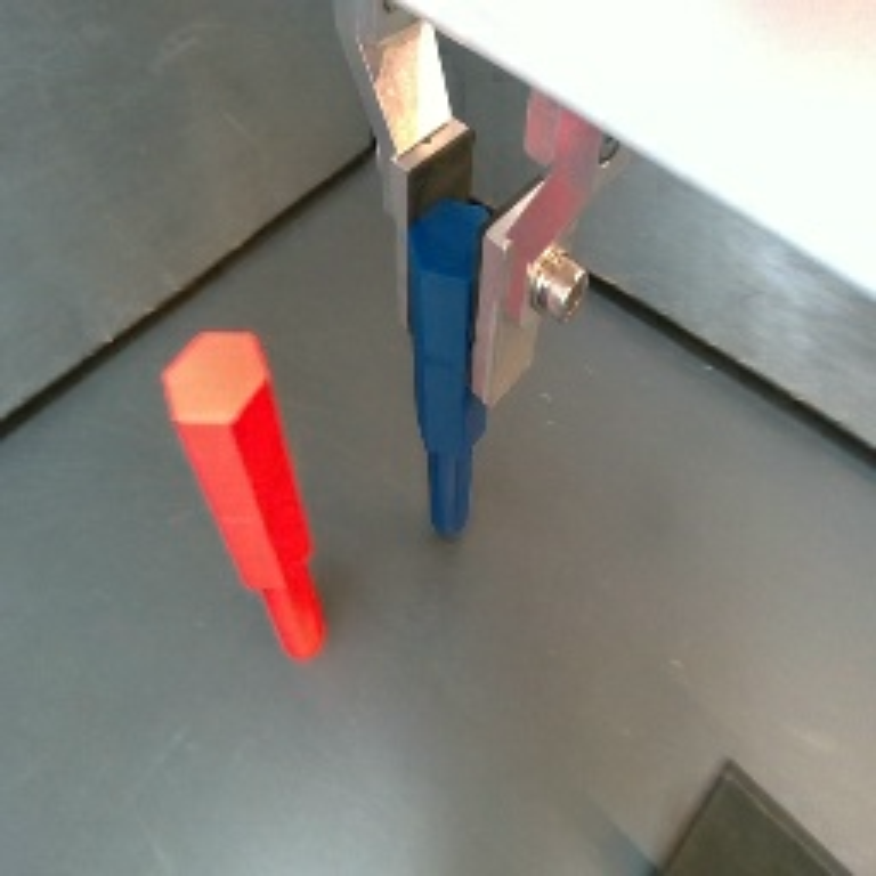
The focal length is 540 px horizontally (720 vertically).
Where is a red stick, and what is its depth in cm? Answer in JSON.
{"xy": [220, 398], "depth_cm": 11.1}
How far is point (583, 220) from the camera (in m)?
0.282
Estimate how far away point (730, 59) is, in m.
0.061
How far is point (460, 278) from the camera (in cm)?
13.2
